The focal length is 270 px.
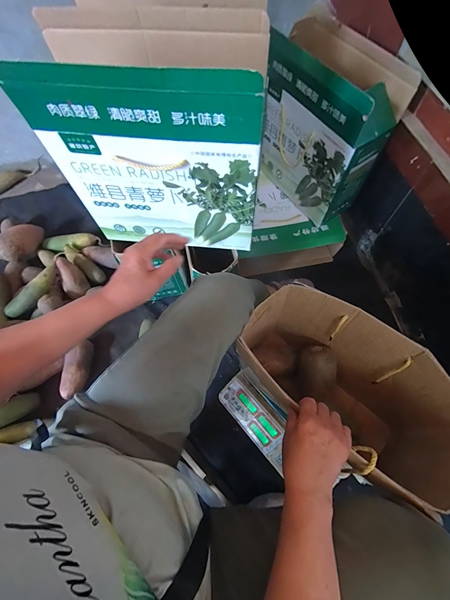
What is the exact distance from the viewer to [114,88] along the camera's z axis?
0.331 metres

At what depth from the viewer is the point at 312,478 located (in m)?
0.319

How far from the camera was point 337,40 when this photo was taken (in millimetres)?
582

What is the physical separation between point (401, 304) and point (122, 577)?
32.63 inches

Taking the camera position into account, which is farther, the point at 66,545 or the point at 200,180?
the point at 200,180

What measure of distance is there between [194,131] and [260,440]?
66.3 centimetres

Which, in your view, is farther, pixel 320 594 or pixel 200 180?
pixel 200 180

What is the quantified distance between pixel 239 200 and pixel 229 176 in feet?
0.182

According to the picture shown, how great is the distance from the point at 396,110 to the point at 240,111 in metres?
0.442

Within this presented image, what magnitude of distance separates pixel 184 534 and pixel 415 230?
777mm

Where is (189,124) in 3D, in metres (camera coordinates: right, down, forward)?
(-0.048, -0.238, 0.362)

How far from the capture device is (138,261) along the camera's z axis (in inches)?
13.60

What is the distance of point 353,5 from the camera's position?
73.8 cm

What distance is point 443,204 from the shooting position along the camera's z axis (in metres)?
0.533

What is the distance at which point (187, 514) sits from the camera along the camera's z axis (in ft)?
1.027

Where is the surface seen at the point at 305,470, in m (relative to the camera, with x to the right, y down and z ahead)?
(0.098, 0.207, 0.324)

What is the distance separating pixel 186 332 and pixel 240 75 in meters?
0.316

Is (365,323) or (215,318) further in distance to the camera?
(365,323)

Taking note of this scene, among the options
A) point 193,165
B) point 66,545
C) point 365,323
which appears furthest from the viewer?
point 365,323

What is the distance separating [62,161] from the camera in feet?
1.474

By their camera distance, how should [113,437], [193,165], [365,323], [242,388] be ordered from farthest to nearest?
[242,388] → [365,323] → [193,165] → [113,437]

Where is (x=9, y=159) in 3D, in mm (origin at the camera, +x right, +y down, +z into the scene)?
(-825, -535, 1023)

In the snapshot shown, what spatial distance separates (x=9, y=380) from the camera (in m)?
0.305
